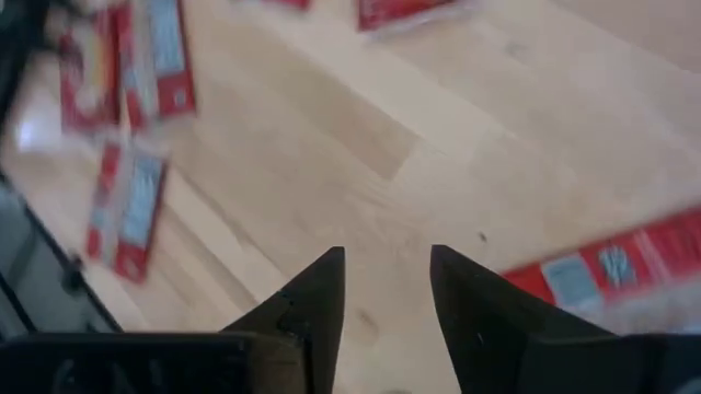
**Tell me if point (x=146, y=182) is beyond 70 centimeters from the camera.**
no

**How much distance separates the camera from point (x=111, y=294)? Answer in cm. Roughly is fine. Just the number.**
47

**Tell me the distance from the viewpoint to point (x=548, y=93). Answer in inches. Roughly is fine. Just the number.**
11

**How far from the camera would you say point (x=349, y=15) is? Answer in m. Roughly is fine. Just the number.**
0.33

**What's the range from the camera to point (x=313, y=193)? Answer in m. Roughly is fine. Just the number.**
0.35

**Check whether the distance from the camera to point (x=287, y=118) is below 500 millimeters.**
yes

